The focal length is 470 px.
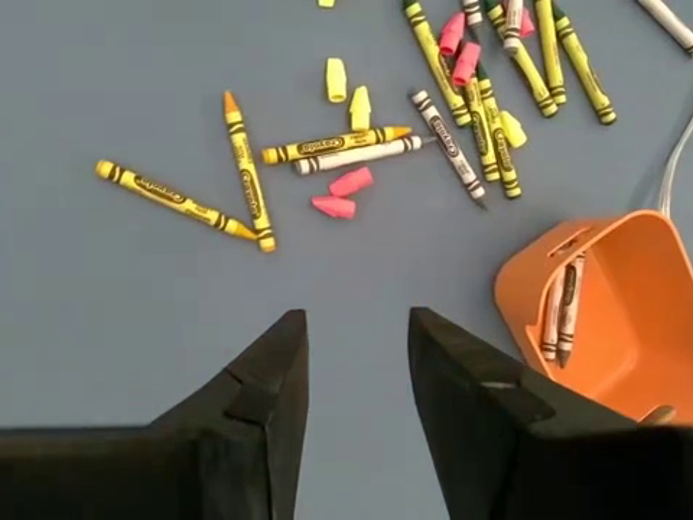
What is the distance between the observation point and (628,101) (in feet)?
1.123

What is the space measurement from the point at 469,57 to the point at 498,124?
0.153 feet

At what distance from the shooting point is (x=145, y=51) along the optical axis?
0.241 m

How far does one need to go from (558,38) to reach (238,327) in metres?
0.277

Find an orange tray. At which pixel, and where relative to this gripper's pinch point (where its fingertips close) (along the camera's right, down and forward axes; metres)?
[615,312], offset (0.194, 0.020, 0.249)

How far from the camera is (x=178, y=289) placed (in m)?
0.260

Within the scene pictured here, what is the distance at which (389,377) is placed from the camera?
0.309 meters

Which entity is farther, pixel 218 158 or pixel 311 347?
pixel 311 347

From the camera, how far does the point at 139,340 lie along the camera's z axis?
25.7cm

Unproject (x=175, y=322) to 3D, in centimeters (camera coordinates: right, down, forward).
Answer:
(-9.7, 3.6, 26.2)

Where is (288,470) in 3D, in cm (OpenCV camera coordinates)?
(-1.0, 3.5, 7.8)

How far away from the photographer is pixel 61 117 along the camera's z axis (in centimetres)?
23.2

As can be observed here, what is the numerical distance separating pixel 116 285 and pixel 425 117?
205mm

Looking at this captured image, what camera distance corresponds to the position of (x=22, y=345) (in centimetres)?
23.8

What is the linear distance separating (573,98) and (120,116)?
288 millimetres

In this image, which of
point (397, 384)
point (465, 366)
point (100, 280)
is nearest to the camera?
point (465, 366)

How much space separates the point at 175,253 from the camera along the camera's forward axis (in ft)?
0.845

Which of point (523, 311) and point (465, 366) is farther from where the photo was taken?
point (523, 311)
